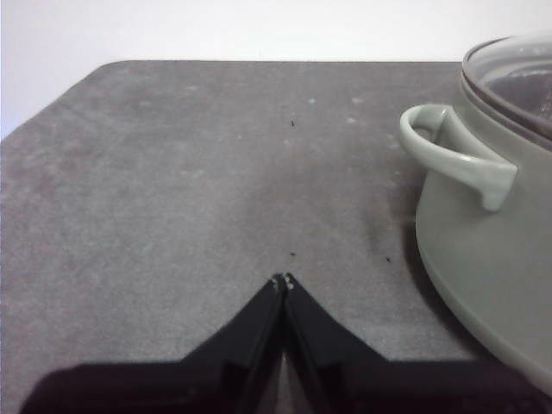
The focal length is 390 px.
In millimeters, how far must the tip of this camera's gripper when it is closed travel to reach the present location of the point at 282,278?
7

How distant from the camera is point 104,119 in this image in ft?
1.700

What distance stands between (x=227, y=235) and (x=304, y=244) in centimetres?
6.5

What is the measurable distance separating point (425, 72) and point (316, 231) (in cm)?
47.4

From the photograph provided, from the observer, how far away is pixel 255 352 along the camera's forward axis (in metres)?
0.082

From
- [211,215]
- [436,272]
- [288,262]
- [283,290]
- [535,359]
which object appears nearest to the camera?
[283,290]

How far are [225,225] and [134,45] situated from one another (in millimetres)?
551

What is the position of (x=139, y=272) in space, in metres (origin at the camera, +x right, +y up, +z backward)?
(-0.107, -0.048, -0.292)

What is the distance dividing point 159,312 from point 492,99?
0.233 m

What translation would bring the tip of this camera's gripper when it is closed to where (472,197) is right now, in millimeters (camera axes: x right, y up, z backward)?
(95, 35, -76)

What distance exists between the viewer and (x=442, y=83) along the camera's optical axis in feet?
2.066

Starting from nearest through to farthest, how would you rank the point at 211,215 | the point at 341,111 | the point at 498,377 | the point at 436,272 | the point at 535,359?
the point at 498,377, the point at 535,359, the point at 436,272, the point at 211,215, the point at 341,111

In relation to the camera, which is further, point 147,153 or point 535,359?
point 147,153

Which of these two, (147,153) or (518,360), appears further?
(147,153)

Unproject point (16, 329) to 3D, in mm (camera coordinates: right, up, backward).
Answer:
(-171, -78, -252)

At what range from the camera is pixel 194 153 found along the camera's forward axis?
0.443 m

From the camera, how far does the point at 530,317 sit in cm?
18.6

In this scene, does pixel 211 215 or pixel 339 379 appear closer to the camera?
pixel 339 379

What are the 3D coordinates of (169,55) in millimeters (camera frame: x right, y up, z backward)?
(-213, 286, -740)

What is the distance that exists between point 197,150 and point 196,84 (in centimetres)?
22.9

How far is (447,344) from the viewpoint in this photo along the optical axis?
24.4cm

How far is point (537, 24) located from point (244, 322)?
2.786ft

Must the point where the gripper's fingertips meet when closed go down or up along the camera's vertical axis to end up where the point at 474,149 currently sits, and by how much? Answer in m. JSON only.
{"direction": "up", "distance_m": 0.058}

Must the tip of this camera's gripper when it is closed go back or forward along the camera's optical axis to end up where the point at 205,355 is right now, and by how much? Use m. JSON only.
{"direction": "back", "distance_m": 0.043}

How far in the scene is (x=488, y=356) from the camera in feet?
0.770

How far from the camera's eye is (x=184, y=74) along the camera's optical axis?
26.54 inches

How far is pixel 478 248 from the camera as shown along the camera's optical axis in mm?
205
